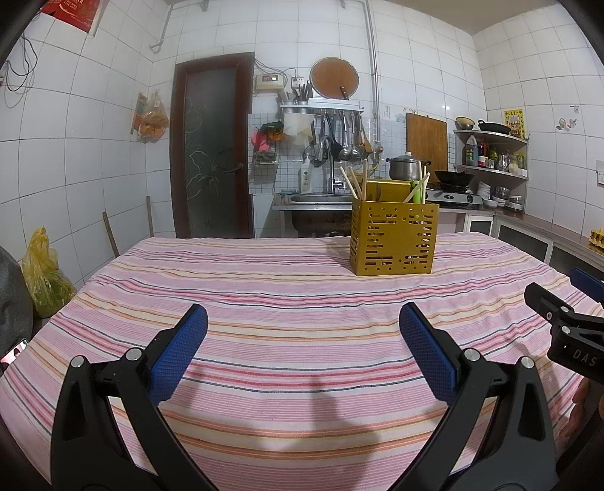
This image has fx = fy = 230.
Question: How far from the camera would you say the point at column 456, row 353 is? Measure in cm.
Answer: 6.3 cm

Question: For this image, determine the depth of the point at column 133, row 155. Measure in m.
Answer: 1.308 m

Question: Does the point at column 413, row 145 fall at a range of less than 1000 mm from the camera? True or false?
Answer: false

